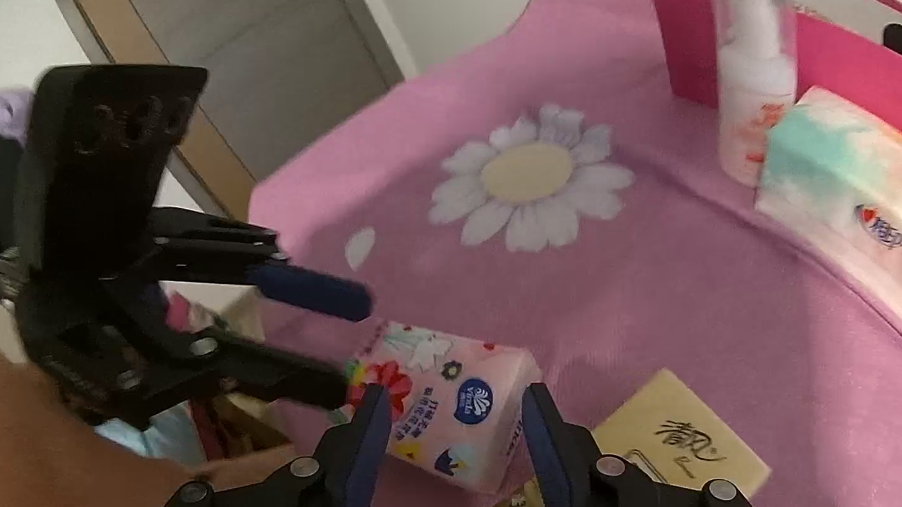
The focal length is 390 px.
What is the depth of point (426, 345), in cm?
15.0
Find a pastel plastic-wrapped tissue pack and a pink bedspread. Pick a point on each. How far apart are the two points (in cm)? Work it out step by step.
Pastel plastic-wrapped tissue pack: at (453, 389), depth ~ 13.4 cm
Pink bedspread: at (680, 279), depth ~ 15.0 cm
Difference across the image ~ 10.6 cm
Depth difference = 15.0 - 13.4 = 1.6 cm
Total distance = sqrt(difference across the image**2 + depth difference**2) = sqrt(10.6**2 + 1.6**2) = 10.7 cm
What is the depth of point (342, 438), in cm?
8.6
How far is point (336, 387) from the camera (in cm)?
11.5
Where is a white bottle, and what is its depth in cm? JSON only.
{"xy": [743, 71], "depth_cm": 12.1}
